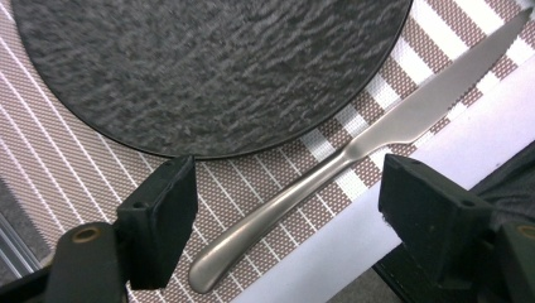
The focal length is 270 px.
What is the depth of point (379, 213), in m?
0.146
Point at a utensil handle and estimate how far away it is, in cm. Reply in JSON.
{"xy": [223, 251], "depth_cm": 14.7}
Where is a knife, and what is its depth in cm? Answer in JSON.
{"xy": [411, 118], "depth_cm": 14.6}
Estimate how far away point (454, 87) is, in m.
0.145
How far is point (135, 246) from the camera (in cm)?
6.7
